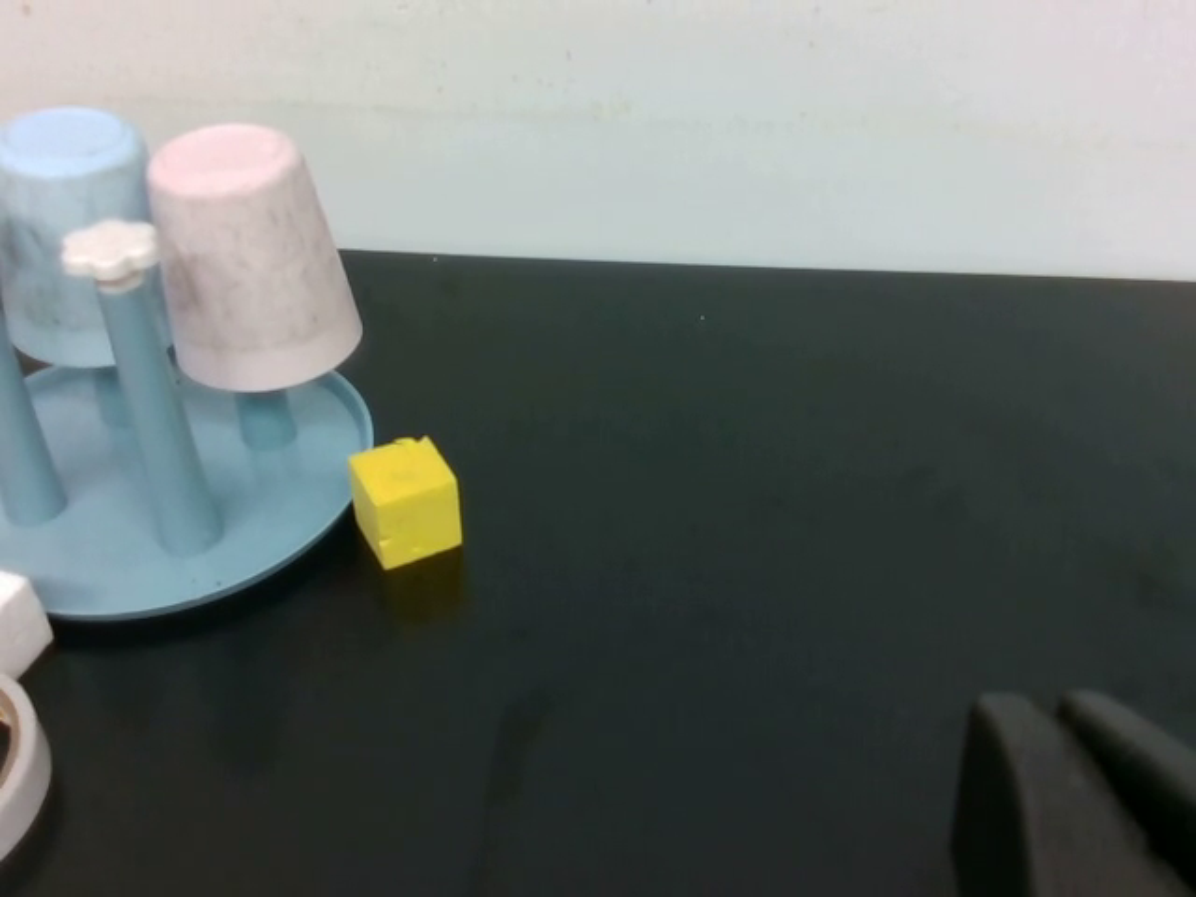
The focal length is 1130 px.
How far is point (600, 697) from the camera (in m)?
0.351
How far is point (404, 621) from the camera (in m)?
0.373
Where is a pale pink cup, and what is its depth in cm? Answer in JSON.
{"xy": [251, 258], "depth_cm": 36.5}
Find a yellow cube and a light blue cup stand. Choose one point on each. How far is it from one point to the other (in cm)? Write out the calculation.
Yellow cube: at (406, 501), depth: about 38.1 cm
Light blue cup stand: at (208, 552), depth: about 38.9 cm
Gap in the image plane: about 7.1 cm
Depth gap = 38.9 - 38.1 = 0.8 cm
Total distance = sqrt(gap in the image plane^2 + depth gap^2) = sqrt(7.1^2 + 0.8^2) = 7.1 cm
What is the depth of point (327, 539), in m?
0.402
